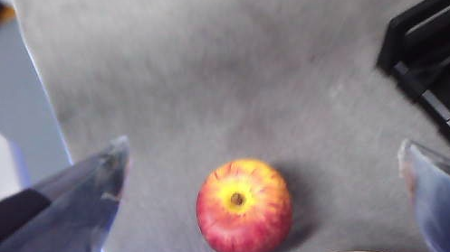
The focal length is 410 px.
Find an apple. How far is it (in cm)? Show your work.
Pixel: (244, 203)
Edge pixels: (196, 209), (292, 209)
Span in pixels = 292 - 196 = 96 px
Physical span: about 6.7 cm
Distance from the camera = focal length * physical span / span in pixels = 410 * 6.7 / 96 = 28.6 cm
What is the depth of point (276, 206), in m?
0.28
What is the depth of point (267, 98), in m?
0.39
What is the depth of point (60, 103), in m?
0.41
